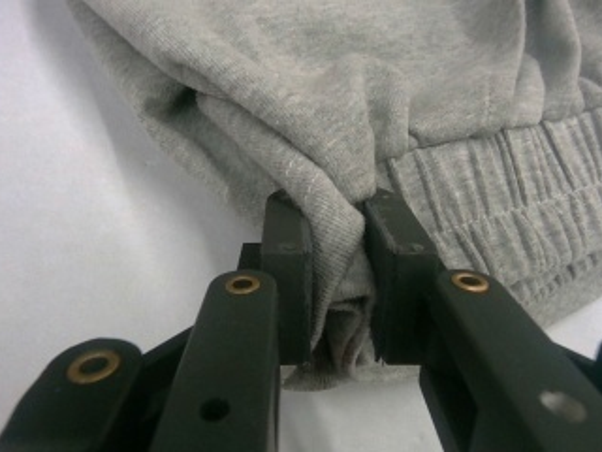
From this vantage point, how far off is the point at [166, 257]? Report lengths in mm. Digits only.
126
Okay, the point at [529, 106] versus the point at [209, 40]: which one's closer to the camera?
point at [209, 40]
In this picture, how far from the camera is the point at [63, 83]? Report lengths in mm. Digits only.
140
